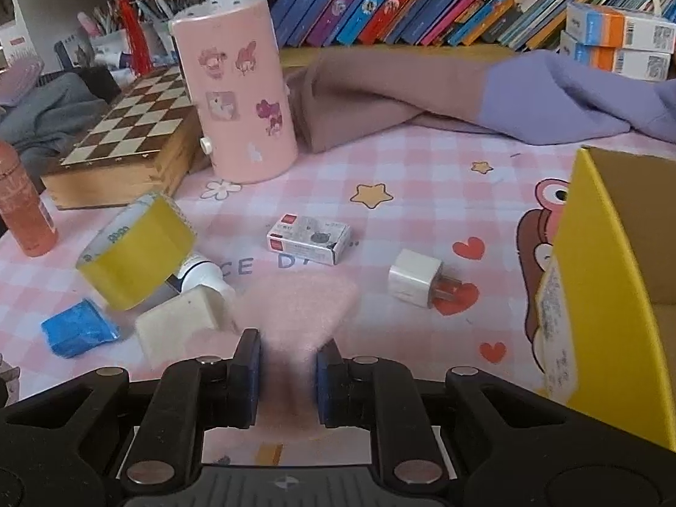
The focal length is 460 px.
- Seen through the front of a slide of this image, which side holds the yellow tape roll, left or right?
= left
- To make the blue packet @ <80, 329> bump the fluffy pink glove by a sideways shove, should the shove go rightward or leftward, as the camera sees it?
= rightward
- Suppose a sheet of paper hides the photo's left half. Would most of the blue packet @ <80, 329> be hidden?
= yes
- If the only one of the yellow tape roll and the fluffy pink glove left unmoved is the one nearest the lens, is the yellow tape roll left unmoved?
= no
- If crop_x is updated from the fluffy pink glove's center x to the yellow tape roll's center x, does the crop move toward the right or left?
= left
